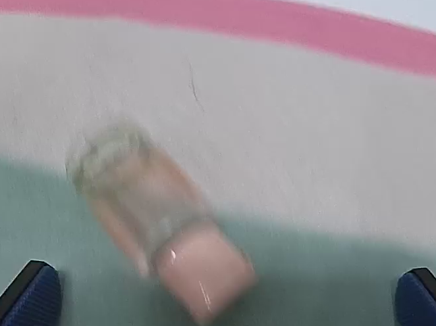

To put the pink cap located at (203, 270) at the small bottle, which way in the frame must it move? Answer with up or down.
up
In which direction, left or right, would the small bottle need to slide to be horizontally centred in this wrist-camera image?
right
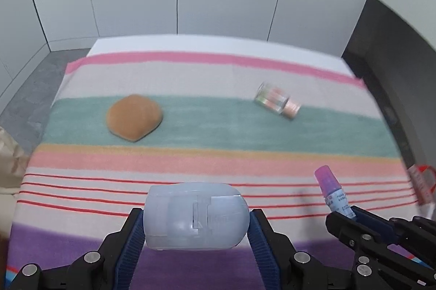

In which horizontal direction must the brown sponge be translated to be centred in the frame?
right
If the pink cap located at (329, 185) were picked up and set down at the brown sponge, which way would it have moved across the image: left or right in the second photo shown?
left
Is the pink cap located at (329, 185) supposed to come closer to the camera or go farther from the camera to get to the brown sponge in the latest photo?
farther
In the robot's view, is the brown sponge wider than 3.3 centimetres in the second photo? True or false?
True.
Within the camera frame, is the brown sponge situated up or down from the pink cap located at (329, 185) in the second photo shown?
up
